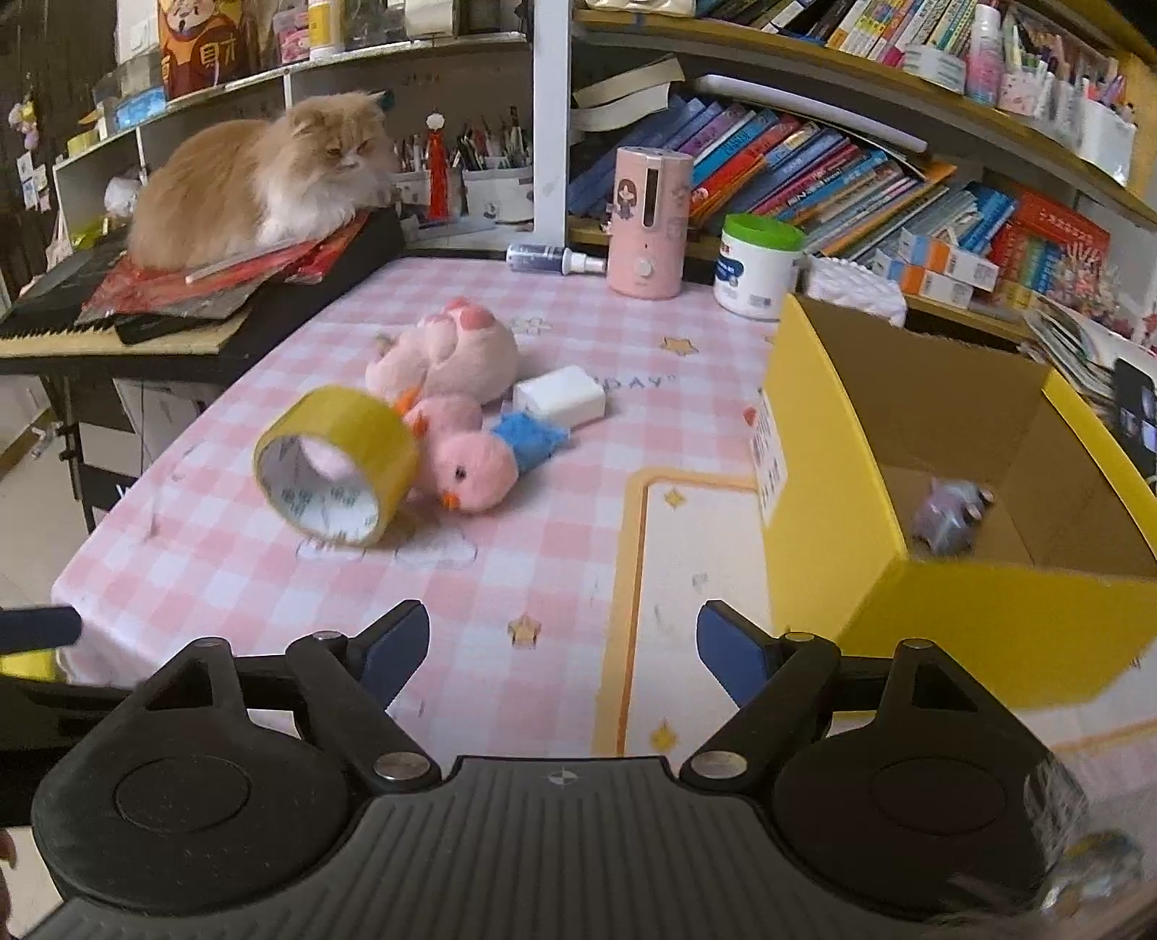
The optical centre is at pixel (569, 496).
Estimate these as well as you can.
camera frame is x right, y up, z forward. where is the pink chick toy, in centimetres?
Answer: (-4.7, 0.7, 29.0)
With the camera at the origin and axes x right, y up, z forward, what are the coordinates of the pink paw plush in centimetres?
Answer: (-6.9, 8.5, 34.5)
